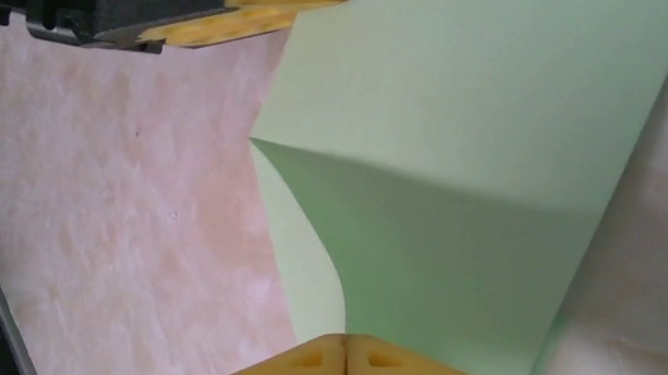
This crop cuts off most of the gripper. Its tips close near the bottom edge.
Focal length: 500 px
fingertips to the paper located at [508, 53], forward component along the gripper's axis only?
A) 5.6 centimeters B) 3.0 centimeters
A) 5.6 centimeters

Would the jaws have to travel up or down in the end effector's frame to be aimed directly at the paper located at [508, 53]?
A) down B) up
B) up

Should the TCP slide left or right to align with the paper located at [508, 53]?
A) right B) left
A) right

